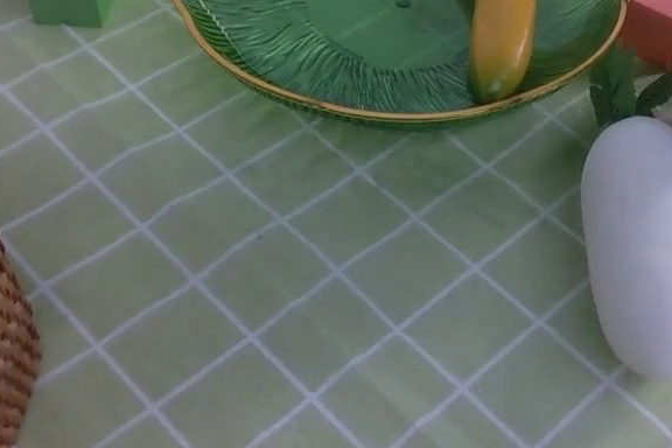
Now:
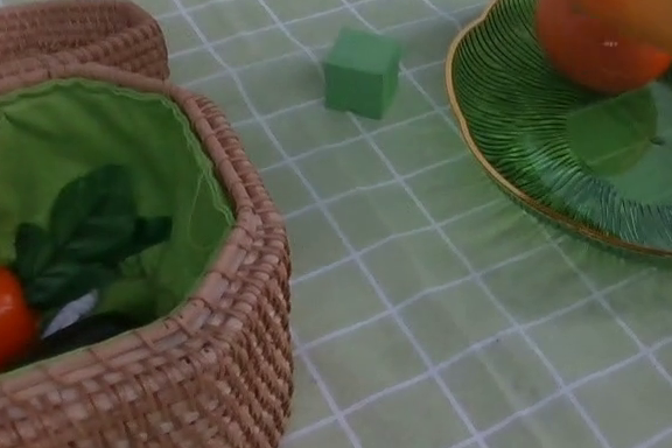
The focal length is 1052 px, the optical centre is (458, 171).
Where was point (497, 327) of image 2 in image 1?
[258, 222]
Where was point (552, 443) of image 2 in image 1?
[330, 327]
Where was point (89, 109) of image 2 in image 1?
out of view
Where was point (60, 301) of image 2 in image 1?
out of view
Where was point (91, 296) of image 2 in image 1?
out of view
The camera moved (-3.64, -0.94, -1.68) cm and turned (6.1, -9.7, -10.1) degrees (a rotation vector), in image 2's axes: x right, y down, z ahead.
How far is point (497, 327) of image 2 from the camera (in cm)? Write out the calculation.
Same point in image 1: (258, 222)
Lens distortion: small
With the camera's turn undone = (258, 222) rotated by (-6.1, 9.7, 10.1) degrees = (421, 313)
Disparity in x = 421 - 497 = -76 px
Pixels from centre = 421 - 458 = -37 px
Depth = (focal length * move right - pixels from centre * move ahead) / disparity = (1052 * (-3.64) - (-37) * (-1.68)) / (-76) = (-3829.28 - 62.16) / (-76) = -3891.44 / (-76) = 51.2 cm
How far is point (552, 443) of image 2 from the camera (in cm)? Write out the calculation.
Same point in image 1: (330, 327)
Lens distortion: small
With the camera's turn undone = (330, 327) rotated by (-6.1, 9.7, 10.1) degrees = (472, 432)
Disparity in x = 472 - 552 = -80 px
Pixels from centre = 472 - 458 = 14 px
Depth = (focal length * move right - pixels from centre * move ahead) / disparity = (1052 * (-3.64) - 14 * (-1.68)) / (-80) = (-3829.28 - (-23.52)) / (-80) = -3805.76 / (-80) = 47.6 cm
